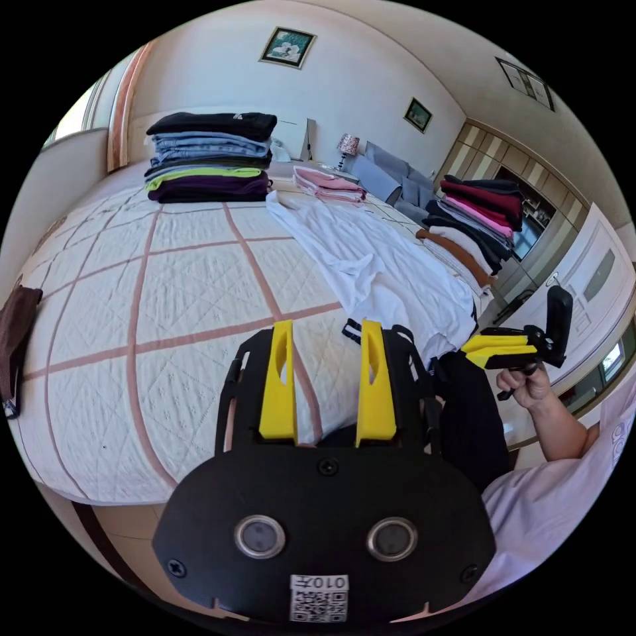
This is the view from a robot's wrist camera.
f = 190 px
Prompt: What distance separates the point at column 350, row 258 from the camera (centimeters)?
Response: The distance from the camera to the point at column 350, row 258 is 41.4 centimeters.

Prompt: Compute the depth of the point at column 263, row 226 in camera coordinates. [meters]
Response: Along the camera's viewing axis, the point at column 263, row 226 is 0.406 meters out.

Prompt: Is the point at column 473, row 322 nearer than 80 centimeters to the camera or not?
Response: Yes.

